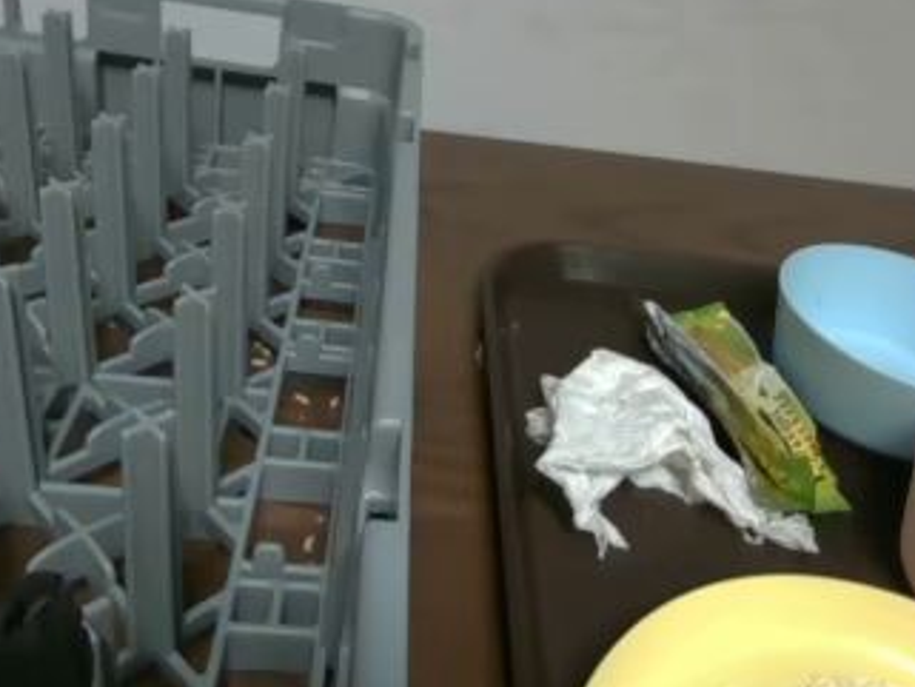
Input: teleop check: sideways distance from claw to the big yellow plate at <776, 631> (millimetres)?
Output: right: 86 mm
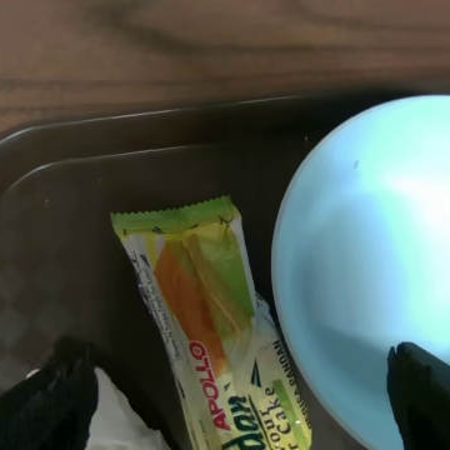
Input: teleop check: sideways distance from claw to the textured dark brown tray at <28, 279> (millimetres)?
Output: left: 83 mm
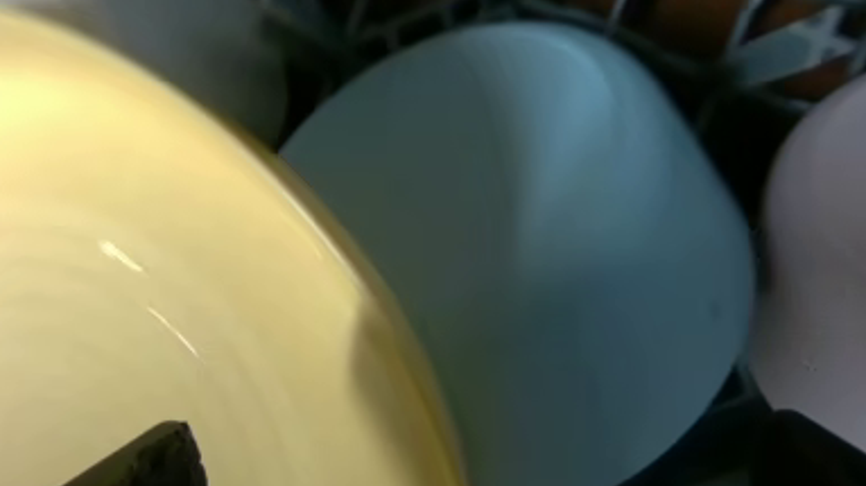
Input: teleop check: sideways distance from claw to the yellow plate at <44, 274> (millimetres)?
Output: left: 81 mm
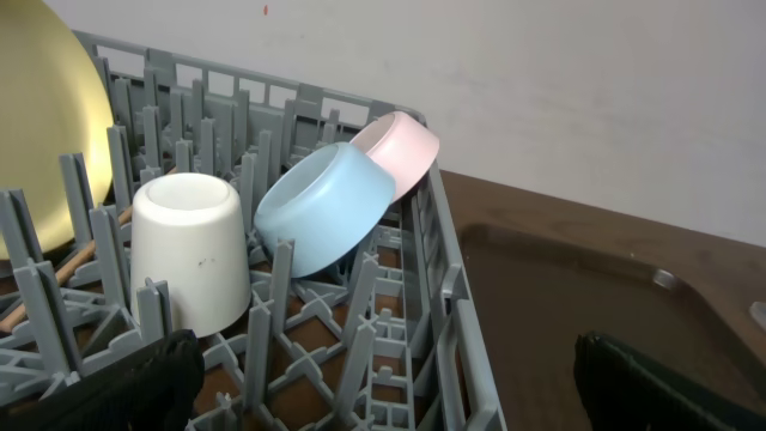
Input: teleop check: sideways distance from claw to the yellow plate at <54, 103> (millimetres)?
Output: left: 279 mm
